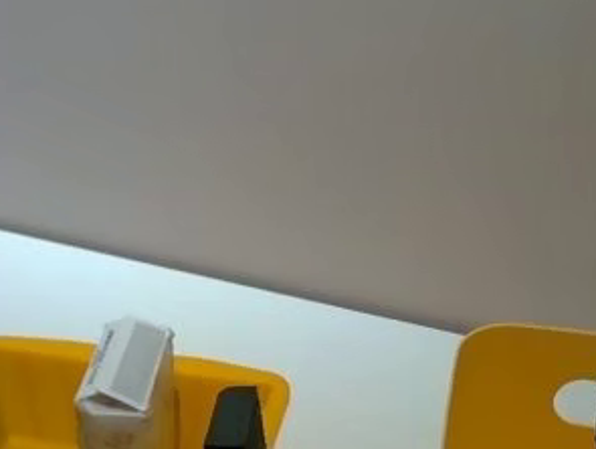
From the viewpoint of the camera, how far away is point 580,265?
53.3 cm

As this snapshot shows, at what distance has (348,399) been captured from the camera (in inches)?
20.73

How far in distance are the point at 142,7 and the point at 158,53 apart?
32 millimetres

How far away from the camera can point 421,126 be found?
52.6 cm

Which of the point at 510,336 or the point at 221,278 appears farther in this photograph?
the point at 221,278

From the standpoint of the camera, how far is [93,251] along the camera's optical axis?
2.149 feet

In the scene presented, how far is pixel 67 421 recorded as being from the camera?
0.475 metres

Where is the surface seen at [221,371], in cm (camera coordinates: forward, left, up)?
(44.4, 4.1, -8.2)

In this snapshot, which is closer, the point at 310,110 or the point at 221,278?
the point at 310,110

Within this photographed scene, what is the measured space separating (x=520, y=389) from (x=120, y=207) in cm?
36.8

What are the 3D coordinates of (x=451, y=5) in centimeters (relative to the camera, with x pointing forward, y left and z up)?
(48.0, -9.3, 13.1)

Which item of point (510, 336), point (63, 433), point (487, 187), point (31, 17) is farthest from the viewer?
point (31, 17)

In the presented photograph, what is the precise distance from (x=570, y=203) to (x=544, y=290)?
7.3 centimetres

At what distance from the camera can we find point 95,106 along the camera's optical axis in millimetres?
611

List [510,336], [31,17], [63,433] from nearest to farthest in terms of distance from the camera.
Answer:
[510,336], [63,433], [31,17]

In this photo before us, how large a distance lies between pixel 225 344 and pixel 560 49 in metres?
0.297

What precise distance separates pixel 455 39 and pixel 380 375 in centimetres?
22.9

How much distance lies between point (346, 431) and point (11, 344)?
0.205m

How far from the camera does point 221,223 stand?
62.9 centimetres

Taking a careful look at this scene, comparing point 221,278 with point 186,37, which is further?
point 221,278

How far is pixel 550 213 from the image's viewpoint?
0.522 metres

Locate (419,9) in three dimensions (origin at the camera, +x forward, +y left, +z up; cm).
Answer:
(48.9, -7.5, 13.1)

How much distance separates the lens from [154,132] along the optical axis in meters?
0.606
